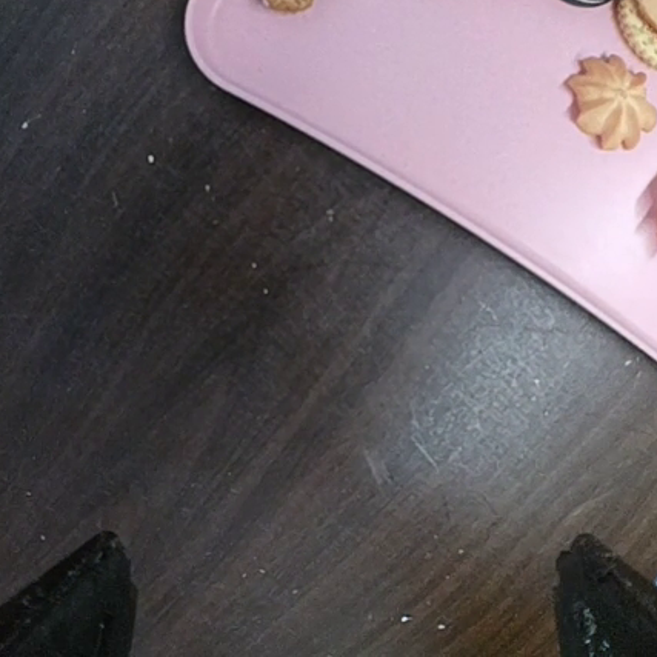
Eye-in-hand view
In this image, the pink tray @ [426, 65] sits on the gripper's right.
Looking down the gripper's axis, the fingertips are behind the pink tray by 15 centimeters.
